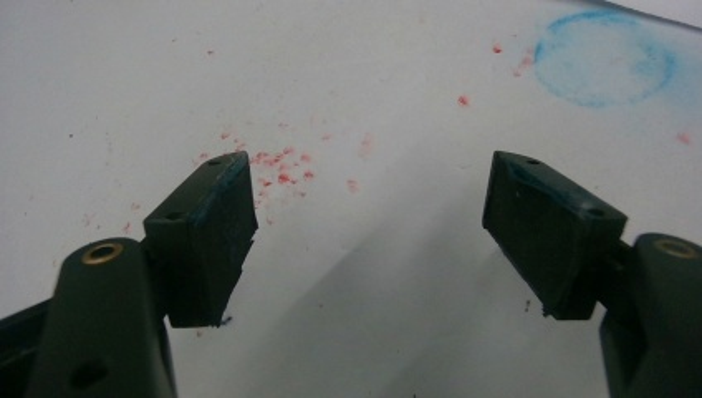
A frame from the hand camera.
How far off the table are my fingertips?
2.3 centimetres
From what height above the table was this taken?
11.6 centimetres
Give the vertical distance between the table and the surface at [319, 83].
0.0 centimetres
